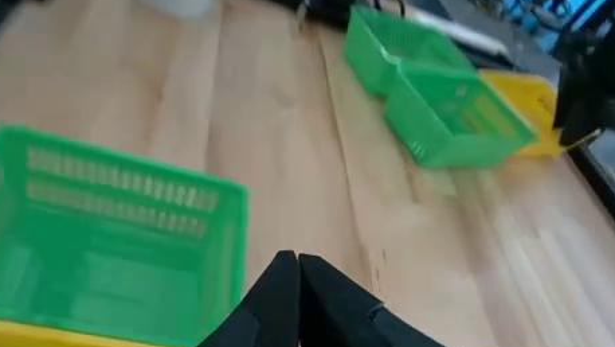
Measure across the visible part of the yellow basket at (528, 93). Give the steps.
Physical size: about 12.3 cm
Opposite edges: (524, 74), (560, 154)
Apparent size = sqrt((560 - 524)^2 + (154 - 74)^2) = 88 px
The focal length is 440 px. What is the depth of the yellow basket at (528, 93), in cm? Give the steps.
Depth = focal length * physical size / apparent size = 440 * 12.3 / 88 = 61.5 cm
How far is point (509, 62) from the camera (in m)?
0.75
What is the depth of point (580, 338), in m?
0.39
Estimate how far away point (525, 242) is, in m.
0.45
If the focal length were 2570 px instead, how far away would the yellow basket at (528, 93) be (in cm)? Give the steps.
Depth = focal length * physical size / apparent size = 2570 * 12.3 / 88 = 359.2 cm
